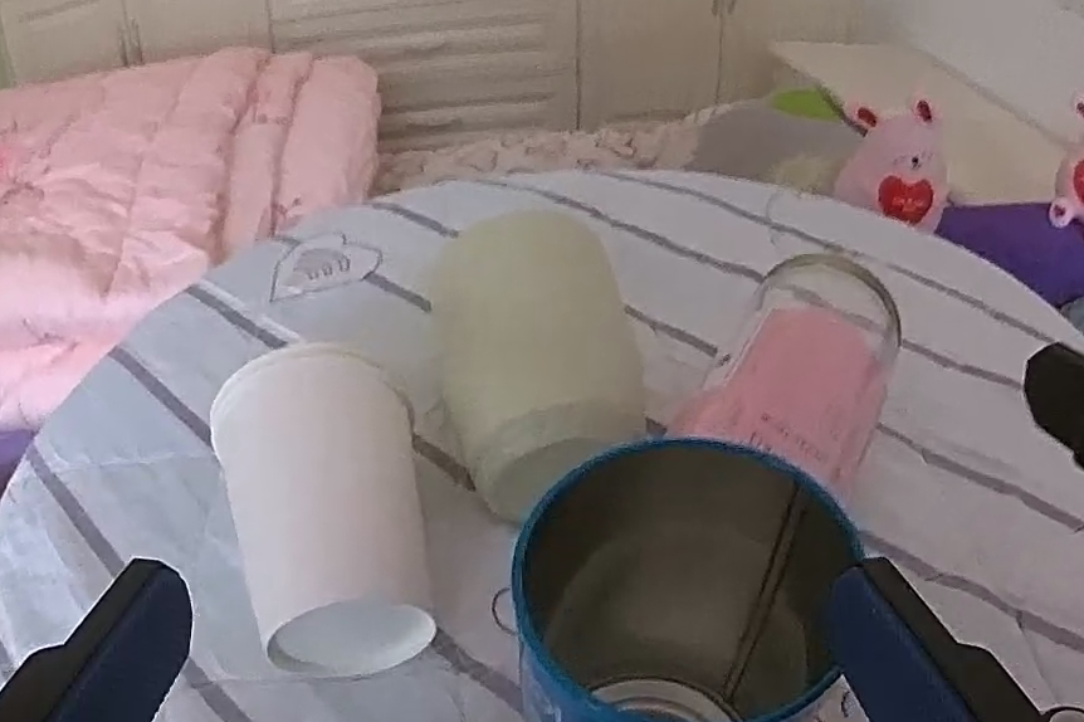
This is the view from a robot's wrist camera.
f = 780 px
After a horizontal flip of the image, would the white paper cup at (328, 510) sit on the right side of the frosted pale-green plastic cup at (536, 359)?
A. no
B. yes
B
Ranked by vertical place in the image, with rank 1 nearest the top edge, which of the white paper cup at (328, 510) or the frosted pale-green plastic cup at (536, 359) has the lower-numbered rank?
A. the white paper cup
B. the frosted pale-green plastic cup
B
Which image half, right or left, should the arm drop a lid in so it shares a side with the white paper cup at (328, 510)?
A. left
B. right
A
